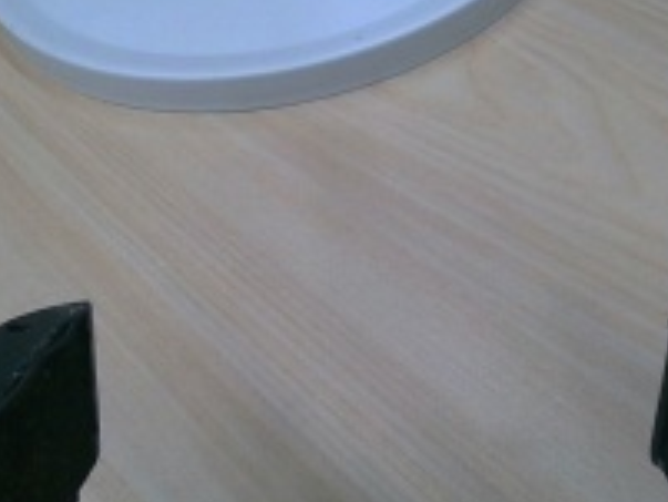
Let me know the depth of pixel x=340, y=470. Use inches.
~5.5 inches.
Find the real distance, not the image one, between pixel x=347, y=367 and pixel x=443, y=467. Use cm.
~2.9 centimeters.
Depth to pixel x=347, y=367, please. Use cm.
~15.4 centimeters.
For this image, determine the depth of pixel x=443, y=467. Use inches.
~5.5 inches.
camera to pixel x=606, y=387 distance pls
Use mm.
~145 millimeters.
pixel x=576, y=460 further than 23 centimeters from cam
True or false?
False.
